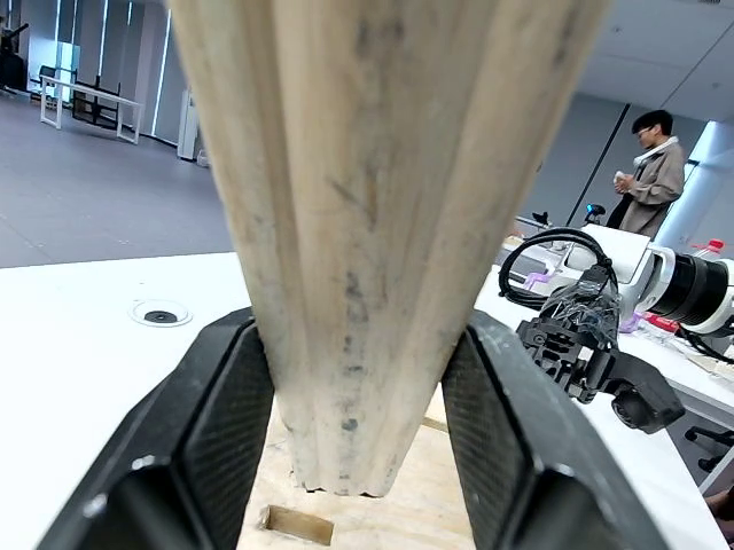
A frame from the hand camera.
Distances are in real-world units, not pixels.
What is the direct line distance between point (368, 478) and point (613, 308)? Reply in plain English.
Somewhere around 24.3 cm.
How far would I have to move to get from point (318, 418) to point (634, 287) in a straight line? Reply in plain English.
Roughly 34.0 cm.
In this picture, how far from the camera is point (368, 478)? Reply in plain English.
11.2 cm.
